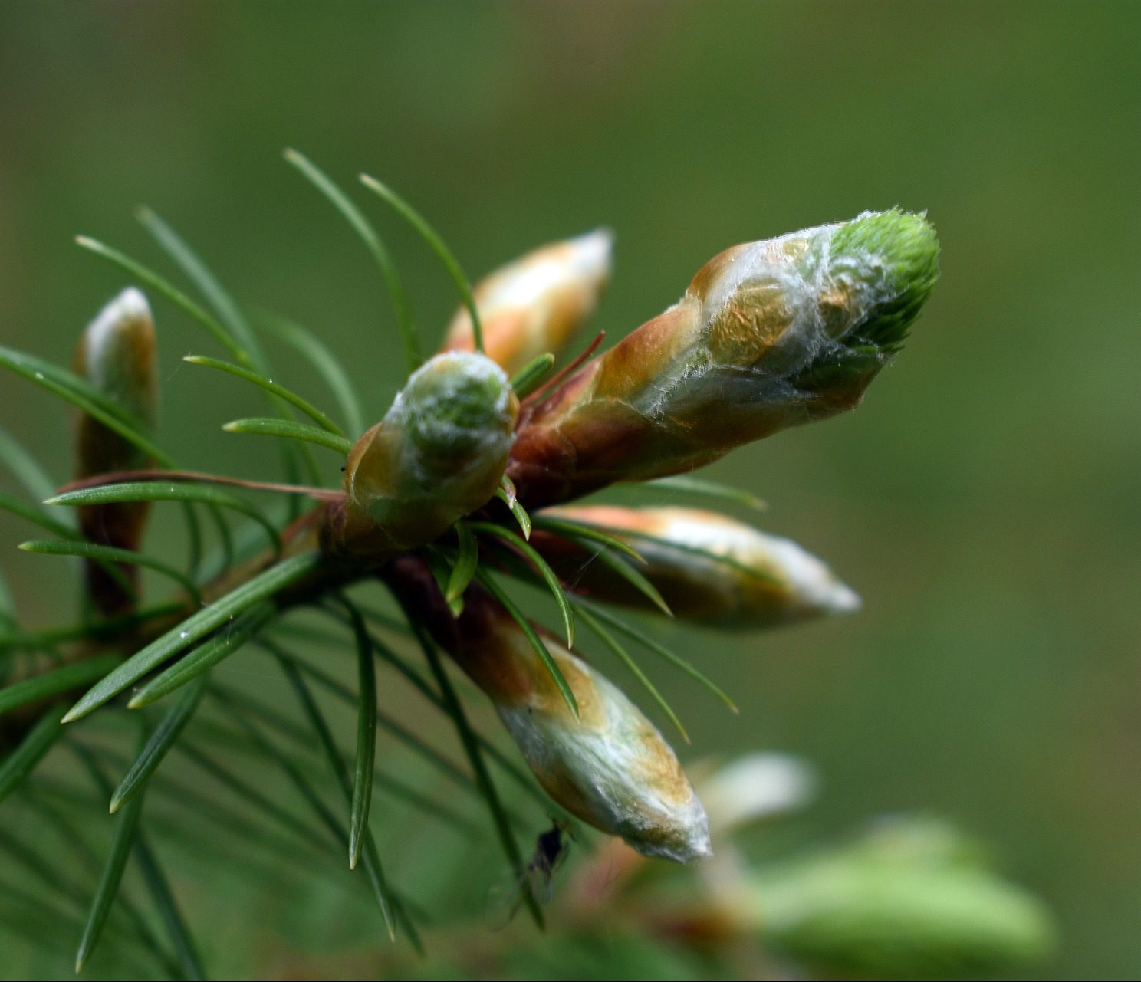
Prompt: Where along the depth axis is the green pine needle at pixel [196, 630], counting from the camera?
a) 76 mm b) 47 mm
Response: a

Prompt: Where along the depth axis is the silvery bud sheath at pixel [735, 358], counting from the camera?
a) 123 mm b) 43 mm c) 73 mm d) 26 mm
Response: c

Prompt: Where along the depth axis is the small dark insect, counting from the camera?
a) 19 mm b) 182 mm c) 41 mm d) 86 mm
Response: d

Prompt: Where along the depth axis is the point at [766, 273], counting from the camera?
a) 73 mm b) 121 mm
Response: a

